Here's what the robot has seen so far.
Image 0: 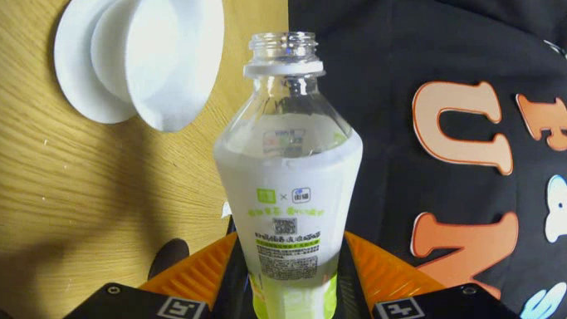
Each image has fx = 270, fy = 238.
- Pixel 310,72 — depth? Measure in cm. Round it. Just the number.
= 8
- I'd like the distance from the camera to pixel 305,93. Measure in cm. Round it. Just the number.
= 9
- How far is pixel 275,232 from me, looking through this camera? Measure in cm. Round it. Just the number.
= 9
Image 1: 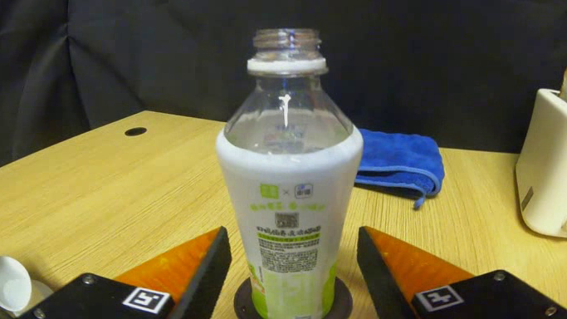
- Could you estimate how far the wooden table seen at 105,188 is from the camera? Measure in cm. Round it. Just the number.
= 32
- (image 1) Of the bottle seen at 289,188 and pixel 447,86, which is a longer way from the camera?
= pixel 447,86
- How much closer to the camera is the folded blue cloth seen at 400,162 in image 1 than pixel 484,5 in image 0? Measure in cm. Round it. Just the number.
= 19
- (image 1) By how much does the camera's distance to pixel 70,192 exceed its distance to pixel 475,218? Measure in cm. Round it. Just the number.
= 7
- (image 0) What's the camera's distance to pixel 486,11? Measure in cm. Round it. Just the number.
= 50
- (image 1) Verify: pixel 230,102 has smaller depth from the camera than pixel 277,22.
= No.
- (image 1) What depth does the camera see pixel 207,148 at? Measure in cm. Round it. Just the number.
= 42
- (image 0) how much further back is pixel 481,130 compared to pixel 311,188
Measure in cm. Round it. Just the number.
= 42
